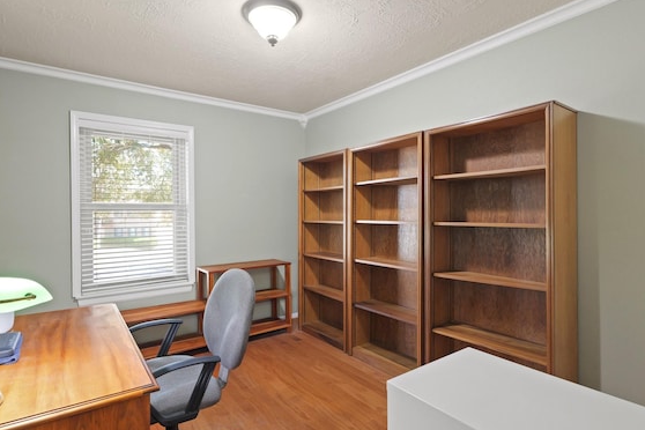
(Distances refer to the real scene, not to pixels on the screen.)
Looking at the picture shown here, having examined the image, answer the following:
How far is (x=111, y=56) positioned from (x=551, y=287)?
3278mm

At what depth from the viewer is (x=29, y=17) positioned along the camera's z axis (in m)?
2.14

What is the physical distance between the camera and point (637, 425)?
60 cm

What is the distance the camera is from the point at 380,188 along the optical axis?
3465mm

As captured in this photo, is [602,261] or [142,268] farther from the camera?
[142,268]

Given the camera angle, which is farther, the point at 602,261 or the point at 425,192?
the point at 425,192

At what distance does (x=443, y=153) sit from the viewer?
9.13 ft

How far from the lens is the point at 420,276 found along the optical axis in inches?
108

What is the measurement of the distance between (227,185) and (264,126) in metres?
0.82

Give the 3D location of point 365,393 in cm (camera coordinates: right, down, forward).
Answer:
(31, 129, 271)

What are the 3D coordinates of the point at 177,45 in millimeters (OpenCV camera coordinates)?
(-1015, -1184, 2521)

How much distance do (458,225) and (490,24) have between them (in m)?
1.31

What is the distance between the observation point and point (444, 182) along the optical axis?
278cm

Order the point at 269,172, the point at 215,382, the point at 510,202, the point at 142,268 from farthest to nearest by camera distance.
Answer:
the point at 269,172, the point at 142,268, the point at 510,202, the point at 215,382

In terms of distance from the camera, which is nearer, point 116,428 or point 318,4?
point 116,428

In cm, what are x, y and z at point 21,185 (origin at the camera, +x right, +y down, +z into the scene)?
(-236, -23, 283)

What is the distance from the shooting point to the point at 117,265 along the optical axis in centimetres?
326

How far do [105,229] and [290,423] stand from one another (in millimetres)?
2243

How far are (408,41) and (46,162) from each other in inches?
116

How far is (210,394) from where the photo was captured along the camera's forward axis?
6.03 feet

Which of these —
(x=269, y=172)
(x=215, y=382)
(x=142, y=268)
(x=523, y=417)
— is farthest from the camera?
(x=269, y=172)

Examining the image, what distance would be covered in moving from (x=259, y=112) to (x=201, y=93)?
710 mm

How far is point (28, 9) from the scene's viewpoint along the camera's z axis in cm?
206
